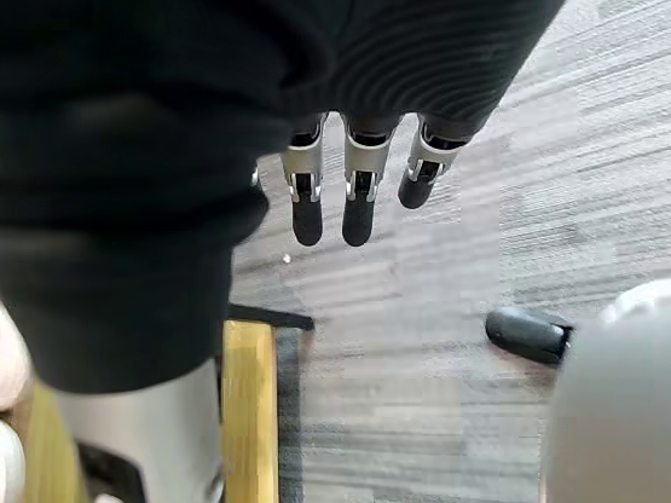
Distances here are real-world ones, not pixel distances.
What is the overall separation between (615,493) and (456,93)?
0.615ft

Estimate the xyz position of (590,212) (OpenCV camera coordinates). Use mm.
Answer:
(354, -55, 511)

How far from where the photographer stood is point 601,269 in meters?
0.49

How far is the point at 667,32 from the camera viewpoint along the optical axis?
508 mm

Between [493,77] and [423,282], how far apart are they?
55.9 centimetres

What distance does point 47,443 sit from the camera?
0.31m

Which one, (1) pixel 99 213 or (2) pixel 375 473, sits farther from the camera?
(2) pixel 375 473

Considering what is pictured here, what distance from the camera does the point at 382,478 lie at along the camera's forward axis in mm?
574

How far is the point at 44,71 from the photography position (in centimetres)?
3.4

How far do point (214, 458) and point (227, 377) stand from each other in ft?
2.01

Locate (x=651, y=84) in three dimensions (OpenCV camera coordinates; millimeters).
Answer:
(436, -232, 506)

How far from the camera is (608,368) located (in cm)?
16.6

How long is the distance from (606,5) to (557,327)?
49.4 centimetres

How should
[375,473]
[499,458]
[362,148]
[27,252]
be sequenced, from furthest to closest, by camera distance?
[375,473], [499,458], [362,148], [27,252]

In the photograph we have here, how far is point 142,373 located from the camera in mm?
51

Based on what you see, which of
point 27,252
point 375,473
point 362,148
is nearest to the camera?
point 27,252

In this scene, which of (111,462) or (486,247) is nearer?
(111,462)

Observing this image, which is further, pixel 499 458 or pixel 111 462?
pixel 499 458

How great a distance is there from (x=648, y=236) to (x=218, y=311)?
1.950 ft

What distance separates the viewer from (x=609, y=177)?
508 millimetres

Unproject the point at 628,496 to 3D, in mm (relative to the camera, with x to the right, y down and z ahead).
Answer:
(125, 105, 153)

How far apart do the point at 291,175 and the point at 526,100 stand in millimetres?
594

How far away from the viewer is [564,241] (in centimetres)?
51.9
